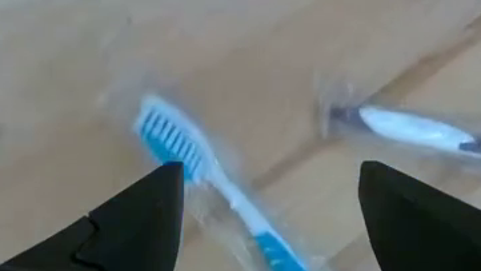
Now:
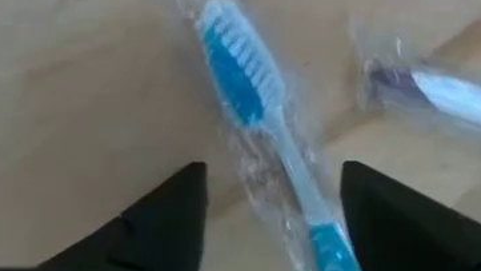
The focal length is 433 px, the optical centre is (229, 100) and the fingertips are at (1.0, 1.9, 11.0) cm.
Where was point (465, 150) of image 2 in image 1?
[403, 163]
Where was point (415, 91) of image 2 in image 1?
[361, 124]
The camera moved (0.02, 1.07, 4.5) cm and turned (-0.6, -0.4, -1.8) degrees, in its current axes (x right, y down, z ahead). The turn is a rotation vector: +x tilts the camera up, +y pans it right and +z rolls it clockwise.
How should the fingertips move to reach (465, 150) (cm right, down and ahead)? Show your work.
Same point in image 1: (403, 163)
Lens distortion: small
Without the rotation = (403, 163) rotated by (0.6, 0.4, 1.8) degrees = (404, 164)
Parallax in x = 404 - 465 = -61 px
Pixels from centre = 404 - 229 = 175 px
Depth = (focal length × move right - pixels from centre × move ahead) / parallax = (433 × 0.02 - 175 × 4.5) / (-61) = (8.66 - 787.5) / (-61) = -778.84 / (-61) = 12.8 cm
Right of the camera = (x - centre x) × depth / focal length = (465 - 229) × 12.8 / 433 = 7.0 cm
Down from the camera = (y - centre y) × depth / focal length = (150 - 100) × 12.8 / 433 = 1.5 cm
Offset = (right, down, depth) - fingertips = (7.0, 1.5, 12.8) - (1.0, 1.9, 11.0) = (6.0, -0.4, 1.8) cm
Is that point where the fingertips would close? no
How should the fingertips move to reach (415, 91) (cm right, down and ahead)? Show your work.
Same point in image 1: (361, 124)
Lens distortion: small
Without the rotation = (361, 124) rotated by (0.6, 0.4, 1.8) degrees = (363, 124)
Parallax in x = 363 - 415 = -52 px
Pixels from centre = 363 - 229 = 134 px
Depth = (focal length × move right - pixels from centre × move ahead) / parallax = (433 × 0.02 - 134 × 4.5) / (-52) = (8.66 - 603) / (-52) = -594.34 / (-52) = 11.4 cm
Right of the camera = (x - centre x) × depth / focal length = (415 - 229) × 11.4 / 433 = 4.9 cm
Down from the camera = (y - centre y) × depth / focal length = (91 - 100) × 11.4 / 433 = -0.2 cm
Offset = (right, down, depth) - fingertips = (4.9, -0.2, 11.4) - (1.0, 1.9, 11.0) = (3.9, -2.1, 0.4) cm
Is that point where the fingertips would close? no
